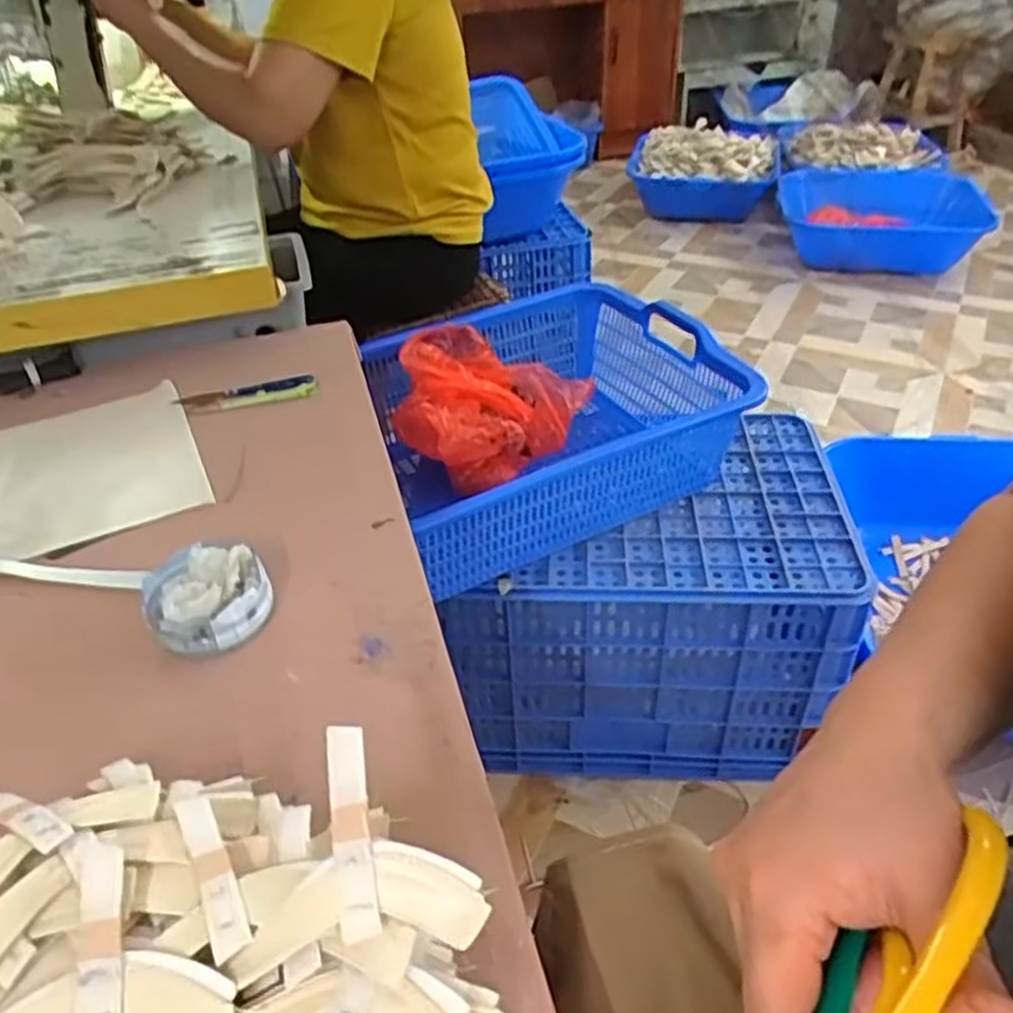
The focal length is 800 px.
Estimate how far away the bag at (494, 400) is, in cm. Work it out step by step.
Edges: (399, 353), (570, 430)
Real size: about 24.8 cm
Size in pixels = sqrt((570 - 399)^2 + (430 - 353)^2) = 188 px
Distance from the camera = focal length * real size / size in pixels = 800 * 24.8 / 188 = 105.5 cm
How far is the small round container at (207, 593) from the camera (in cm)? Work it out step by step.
Edges: (141, 599), (274, 599)
Real size: about 8.0 cm
Size in pixels = 274 - 141 = 133 px
Distance from the camera = focal length * real size / size in pixels = 800 * 8.0 / 133 = 48.1 cm
